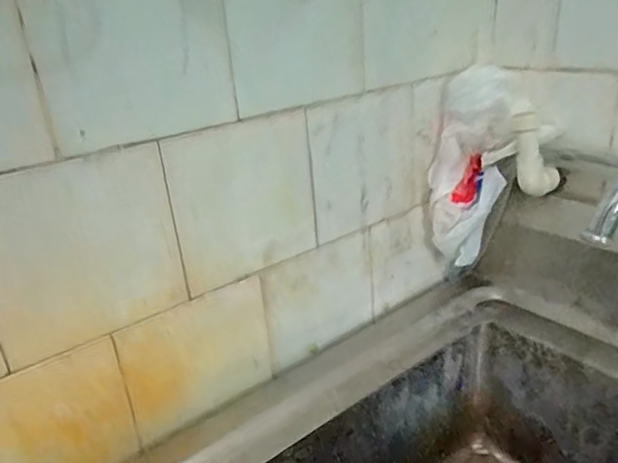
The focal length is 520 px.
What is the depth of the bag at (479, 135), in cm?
61.3
